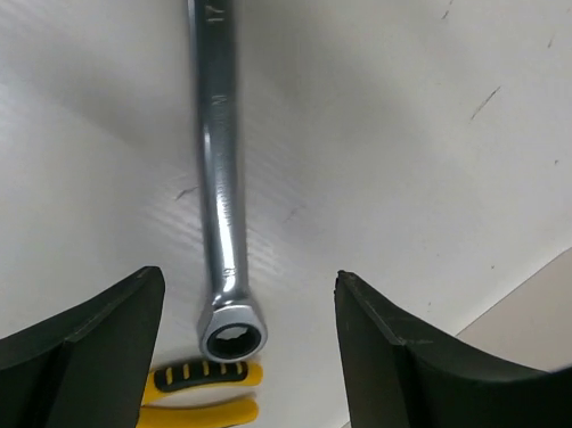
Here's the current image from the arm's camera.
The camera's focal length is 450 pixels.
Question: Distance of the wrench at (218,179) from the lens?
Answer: 7.1 inches

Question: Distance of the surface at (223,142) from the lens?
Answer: 6.8 inches

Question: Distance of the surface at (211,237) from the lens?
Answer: 7.6 inches

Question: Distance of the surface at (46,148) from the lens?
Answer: 6.2 inches

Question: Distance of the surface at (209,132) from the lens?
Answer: 6.6 inches

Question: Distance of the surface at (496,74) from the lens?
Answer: 7.5 inches

